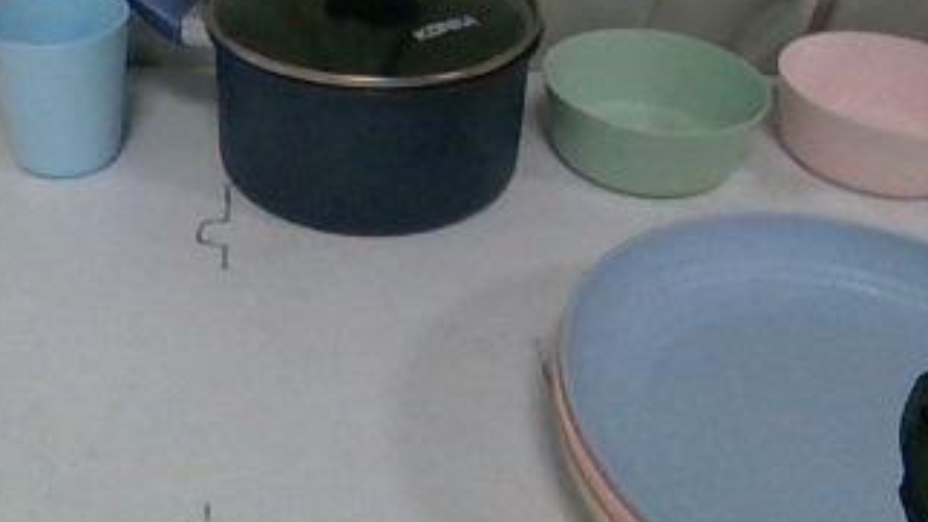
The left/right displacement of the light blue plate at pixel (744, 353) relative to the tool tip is 173 mm right.
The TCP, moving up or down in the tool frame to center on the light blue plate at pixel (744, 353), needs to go 243 mm down.
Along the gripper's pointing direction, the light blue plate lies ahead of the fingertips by 287 mm.
